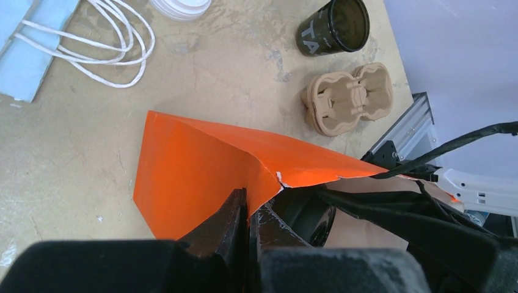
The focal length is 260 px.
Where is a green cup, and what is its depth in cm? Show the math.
Position in the image: (333, 32)
Endpoints: (297, 31), (369, 22)
Size in the image = √((369 - 297)² + (31 - 22)²) = 73 px
Actual size ≈ 11.7 cm
Distance = focal length · actual size / size in the image = 260 · 11.7 / 73 = 41.7 cm
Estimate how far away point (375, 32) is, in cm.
58.8
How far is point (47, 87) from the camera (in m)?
0.286
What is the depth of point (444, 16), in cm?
56.4
